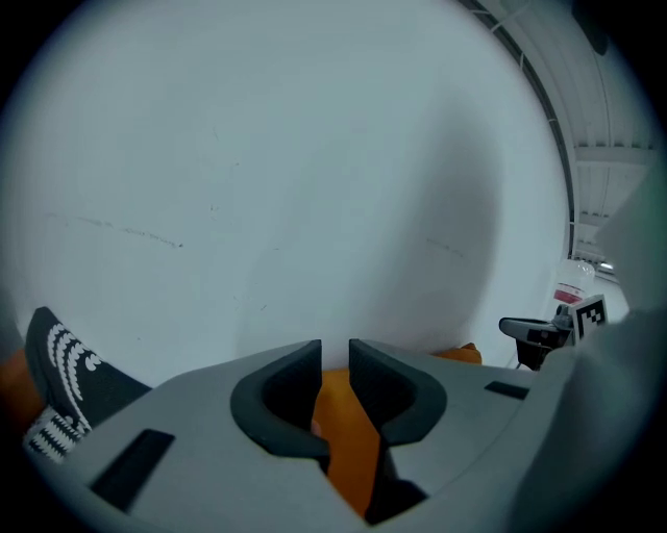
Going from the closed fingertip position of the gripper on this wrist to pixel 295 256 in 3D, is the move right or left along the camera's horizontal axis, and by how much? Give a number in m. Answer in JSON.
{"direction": "left", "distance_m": 0.047}

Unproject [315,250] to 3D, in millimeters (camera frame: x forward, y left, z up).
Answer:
(161, 19, 14)

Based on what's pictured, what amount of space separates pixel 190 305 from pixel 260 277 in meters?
0.094

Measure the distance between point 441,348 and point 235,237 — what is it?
0.388m

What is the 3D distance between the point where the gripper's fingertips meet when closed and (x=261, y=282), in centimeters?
10.1

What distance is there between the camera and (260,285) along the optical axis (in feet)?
0.509

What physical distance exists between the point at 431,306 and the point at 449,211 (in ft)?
0.483

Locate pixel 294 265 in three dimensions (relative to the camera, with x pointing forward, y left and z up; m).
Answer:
(0.159, 0.041, -0.002)

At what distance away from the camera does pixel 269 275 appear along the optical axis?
6.11 inches

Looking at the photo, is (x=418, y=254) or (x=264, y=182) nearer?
(x=264, y=182)

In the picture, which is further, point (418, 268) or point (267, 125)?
point (418, 268)

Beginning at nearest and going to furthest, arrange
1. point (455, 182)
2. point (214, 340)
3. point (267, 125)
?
1. point (267, 125)
2. point (214, 340)
3. point (455, 182)

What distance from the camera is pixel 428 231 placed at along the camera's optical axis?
19.1 centimetres

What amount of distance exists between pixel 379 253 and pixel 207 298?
0.656ft

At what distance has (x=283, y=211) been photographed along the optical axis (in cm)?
14.5

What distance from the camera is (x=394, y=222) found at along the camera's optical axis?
6.91 inches

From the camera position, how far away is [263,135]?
4.84 inches

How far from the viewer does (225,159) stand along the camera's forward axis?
0.392 feet

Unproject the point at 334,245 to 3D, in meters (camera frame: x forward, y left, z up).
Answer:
(0.164, 0.000, 0.020)

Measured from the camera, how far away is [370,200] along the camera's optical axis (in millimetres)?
163

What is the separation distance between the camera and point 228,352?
16.1 centimetres

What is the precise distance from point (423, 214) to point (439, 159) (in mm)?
89

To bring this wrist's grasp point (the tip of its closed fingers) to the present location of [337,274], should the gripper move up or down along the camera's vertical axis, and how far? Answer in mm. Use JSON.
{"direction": "up", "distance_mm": 42}

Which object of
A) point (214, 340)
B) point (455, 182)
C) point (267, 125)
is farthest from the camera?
point (455, 182)

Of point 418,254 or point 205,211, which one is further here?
point 418,254

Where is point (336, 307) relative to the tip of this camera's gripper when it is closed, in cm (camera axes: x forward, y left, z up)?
(7.1, 0.6, 0.2)

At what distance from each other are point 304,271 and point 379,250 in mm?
88
